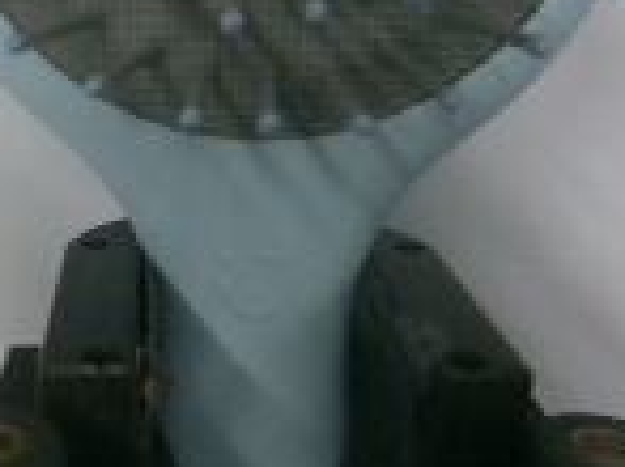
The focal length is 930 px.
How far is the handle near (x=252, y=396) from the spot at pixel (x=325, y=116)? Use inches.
1.0
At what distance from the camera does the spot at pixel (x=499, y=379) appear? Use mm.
71
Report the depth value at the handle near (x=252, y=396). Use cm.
8.4
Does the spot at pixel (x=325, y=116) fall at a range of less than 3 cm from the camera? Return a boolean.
False
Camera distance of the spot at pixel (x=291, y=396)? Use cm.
8.4
